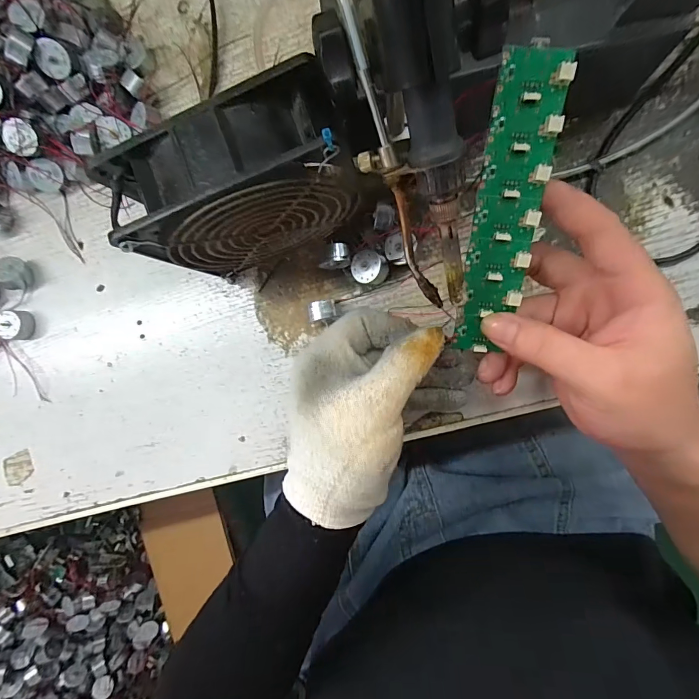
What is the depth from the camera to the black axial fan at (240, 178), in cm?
23.4
